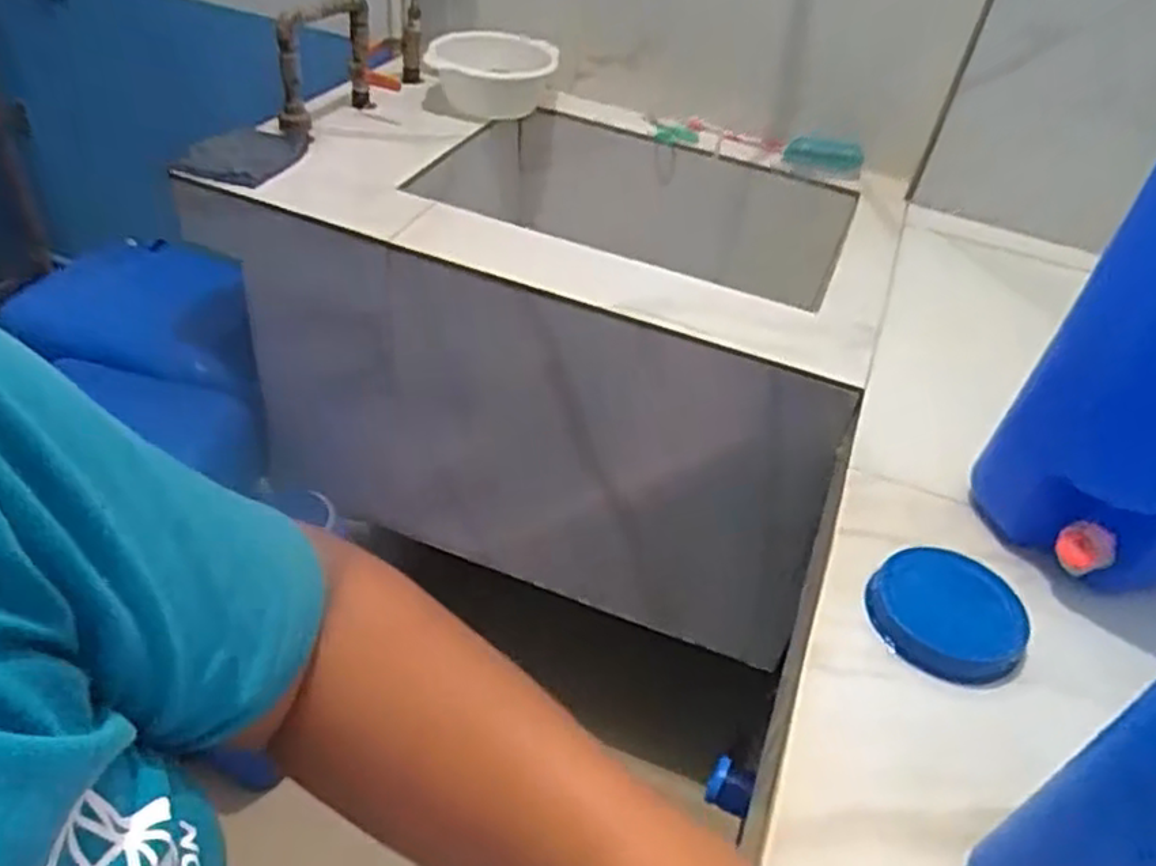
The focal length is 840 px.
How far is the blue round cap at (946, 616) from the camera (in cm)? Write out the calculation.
Opposite edges: (867, 616), (1028, 616)
True span ≈ 13.2 cm
Apparent span = 1028 − 867 = 161 px
Depth = focal length × true span / apparent span = 840 × 13.2 / 161 = 68.9 cm
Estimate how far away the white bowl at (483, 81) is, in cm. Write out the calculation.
Opposite edges: (423, 63), (559, 63)
True span ≈ 23.4 cm
Apparent span = 559 − 423 = 136 px
Depth = focal length × true span / apparent span = 840 × 23.4 / 136 = 144.5 cm
